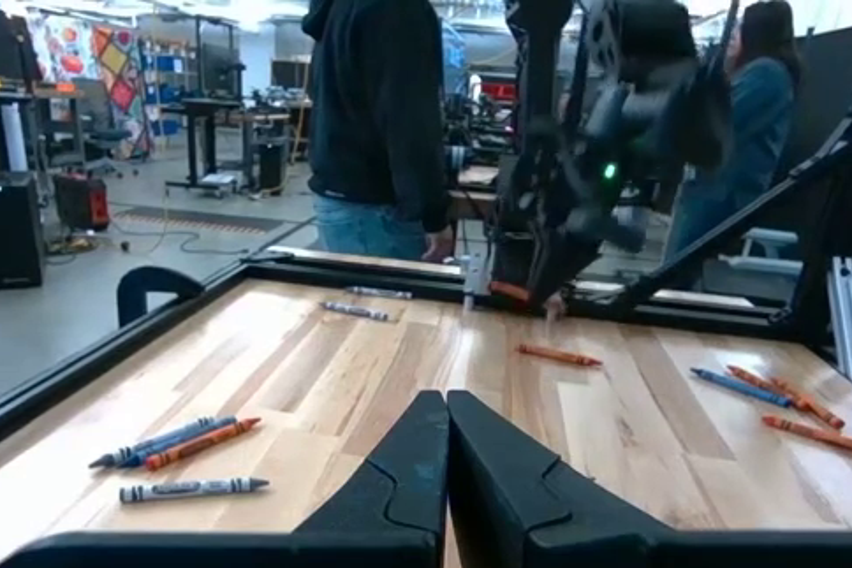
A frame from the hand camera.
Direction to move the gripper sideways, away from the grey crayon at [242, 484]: right.
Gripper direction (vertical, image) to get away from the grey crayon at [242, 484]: up.
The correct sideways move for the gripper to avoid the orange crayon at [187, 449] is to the right.
